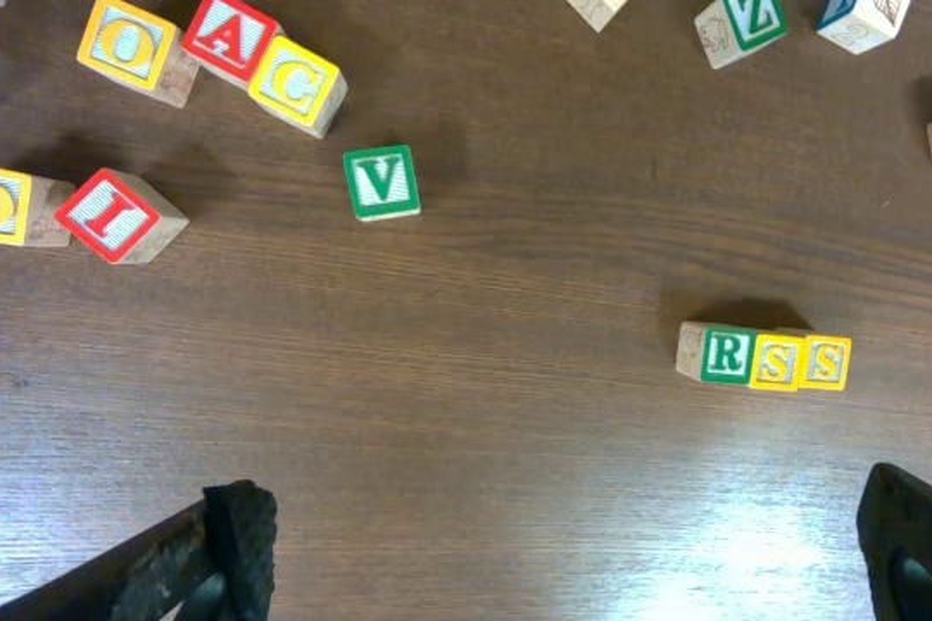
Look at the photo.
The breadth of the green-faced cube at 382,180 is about 3 cm.
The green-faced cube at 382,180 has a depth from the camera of 26 cm.
